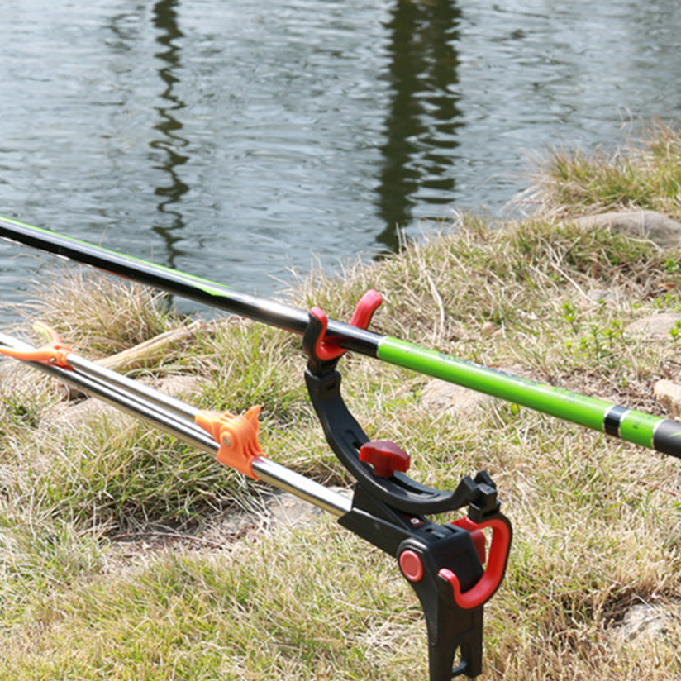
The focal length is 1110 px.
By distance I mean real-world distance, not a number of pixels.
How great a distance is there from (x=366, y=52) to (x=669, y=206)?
573 centimetres

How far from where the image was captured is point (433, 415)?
3.65 meters

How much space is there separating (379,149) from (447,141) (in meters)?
0.59

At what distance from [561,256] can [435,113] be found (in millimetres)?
4493

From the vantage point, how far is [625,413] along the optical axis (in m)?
1.74

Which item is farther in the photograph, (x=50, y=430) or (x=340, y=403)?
(x=50, y=430)

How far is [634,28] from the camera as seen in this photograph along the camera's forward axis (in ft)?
40.6

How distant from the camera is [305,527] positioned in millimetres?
3153

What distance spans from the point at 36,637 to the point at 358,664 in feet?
2.53

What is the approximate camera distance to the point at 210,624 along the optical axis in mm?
2615

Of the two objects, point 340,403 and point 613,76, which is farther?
point 613,76

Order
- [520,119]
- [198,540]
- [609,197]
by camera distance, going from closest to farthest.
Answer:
[198,540] < [609,197] < [520,119]

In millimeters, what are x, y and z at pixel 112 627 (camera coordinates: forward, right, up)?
(2571, -528, -666)

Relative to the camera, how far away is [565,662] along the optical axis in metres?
2.39

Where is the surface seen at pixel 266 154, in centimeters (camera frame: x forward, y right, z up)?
(831, -55, 139)

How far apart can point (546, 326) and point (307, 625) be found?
2236mm

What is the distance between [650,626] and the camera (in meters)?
2.48

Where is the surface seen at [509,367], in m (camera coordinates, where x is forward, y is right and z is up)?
(4.06, 0.61, -0.10)

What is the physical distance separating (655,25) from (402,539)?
11.9m

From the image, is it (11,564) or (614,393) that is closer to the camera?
(11,564)

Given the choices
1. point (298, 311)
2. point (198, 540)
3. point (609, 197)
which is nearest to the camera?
point (298, 311)

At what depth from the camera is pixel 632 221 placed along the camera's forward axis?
5510mm

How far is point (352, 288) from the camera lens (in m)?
5.04
